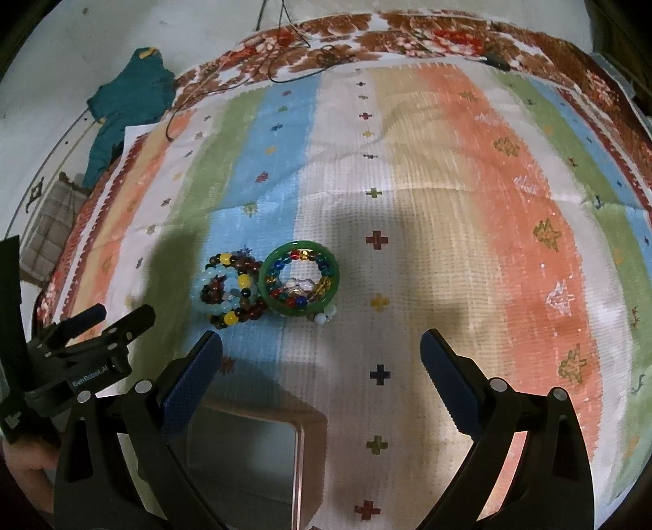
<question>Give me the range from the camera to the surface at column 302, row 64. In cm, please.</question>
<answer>48.1 centimeters from the camera.</answer>
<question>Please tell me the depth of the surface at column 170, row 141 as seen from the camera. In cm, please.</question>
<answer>I'd estimate 45.9 centimeters.</answer>
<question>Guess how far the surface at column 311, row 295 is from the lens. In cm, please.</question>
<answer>I'd say 20.9 centimeters.</answer>
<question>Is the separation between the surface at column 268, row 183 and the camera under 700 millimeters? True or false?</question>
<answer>true</answer>
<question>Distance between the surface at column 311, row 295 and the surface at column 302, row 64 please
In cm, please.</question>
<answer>My estimate is 60.2 centimeters.</answer>
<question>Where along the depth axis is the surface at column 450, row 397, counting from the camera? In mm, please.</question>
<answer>The camera is 78 millimeters from the surface at column 450, row 397.</answer>
